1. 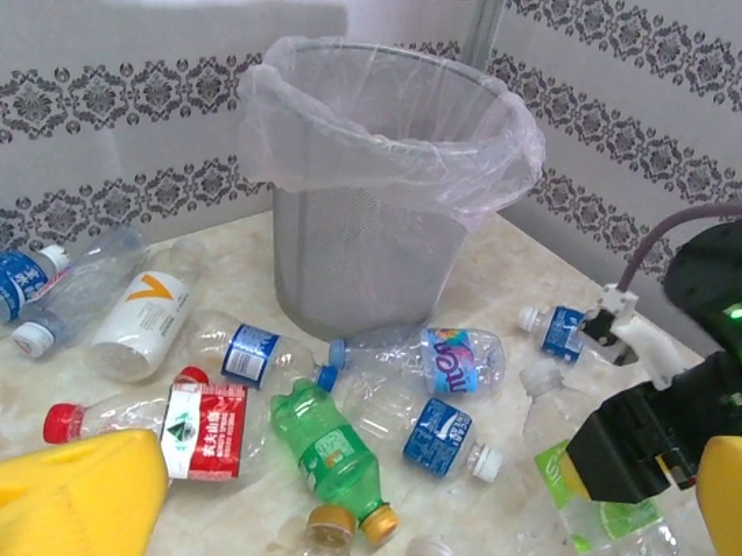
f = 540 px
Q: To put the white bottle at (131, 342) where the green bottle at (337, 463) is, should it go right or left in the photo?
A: right
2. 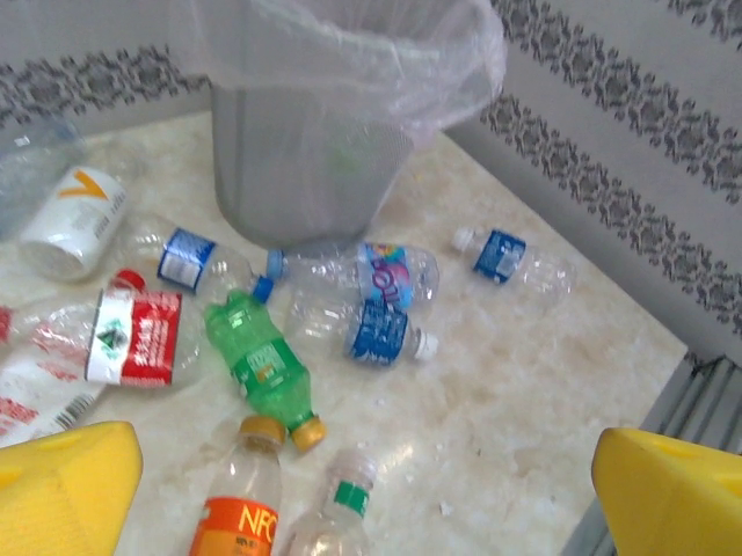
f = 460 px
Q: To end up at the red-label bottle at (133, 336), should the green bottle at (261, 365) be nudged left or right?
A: left
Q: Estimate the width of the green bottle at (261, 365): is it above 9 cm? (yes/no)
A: no
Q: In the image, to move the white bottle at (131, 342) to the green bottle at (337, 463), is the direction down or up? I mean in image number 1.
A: down
